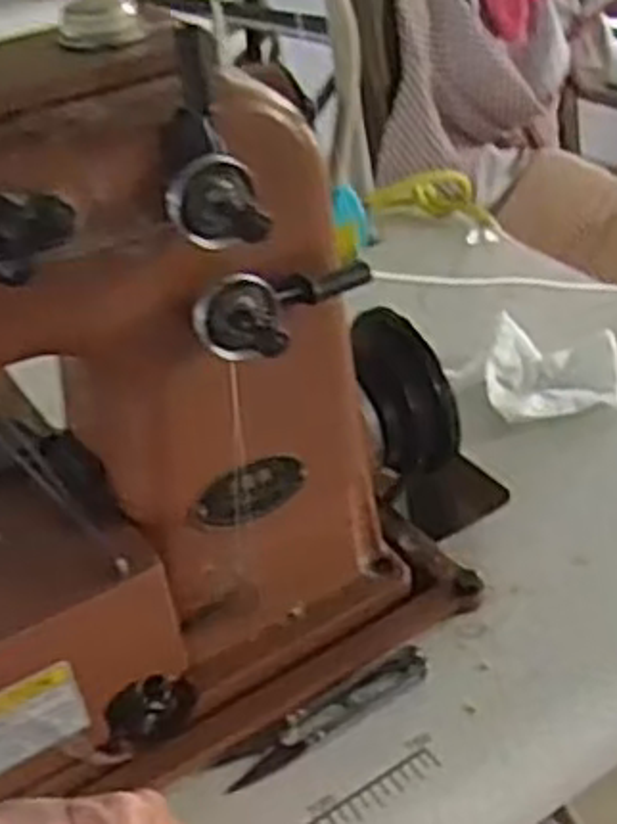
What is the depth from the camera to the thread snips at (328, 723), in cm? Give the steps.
Edge pixels: (225, 789), (428, 666)
Actual span across the view ≈ 10.5 cm
Span in the image = √((428 - 225)² + (789 - 666)²) = 237 px
Focal length ≈ 1090 px
Distance = focal length × actual span / span in the image = 1090 × 10.5 / 237 = 48.3 cm
